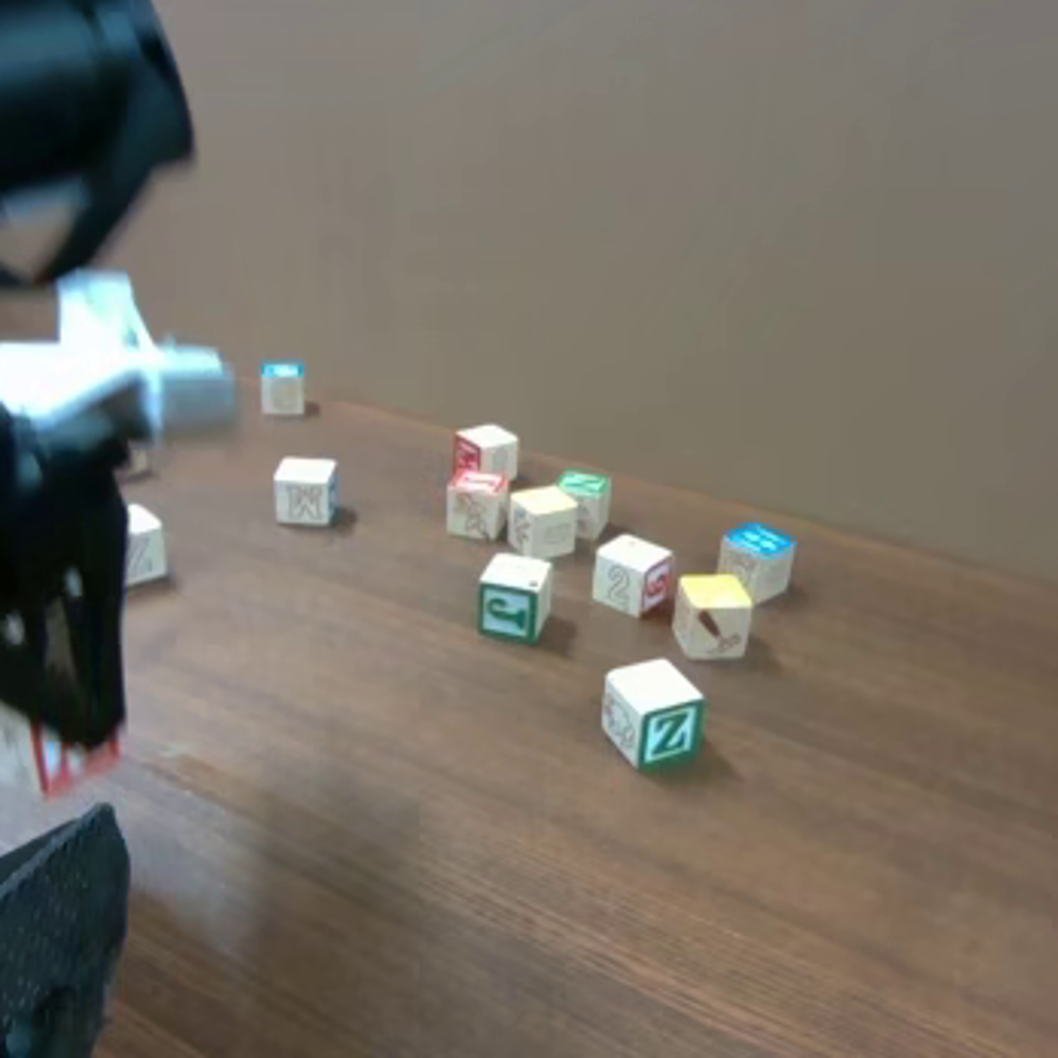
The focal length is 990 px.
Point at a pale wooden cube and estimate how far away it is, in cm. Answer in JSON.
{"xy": [630, 560], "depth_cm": 50.3}
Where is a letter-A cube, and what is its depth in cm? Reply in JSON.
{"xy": [515, 585], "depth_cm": 47.1}
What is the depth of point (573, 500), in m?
0.57
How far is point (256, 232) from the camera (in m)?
0.76
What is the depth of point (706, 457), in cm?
66.5
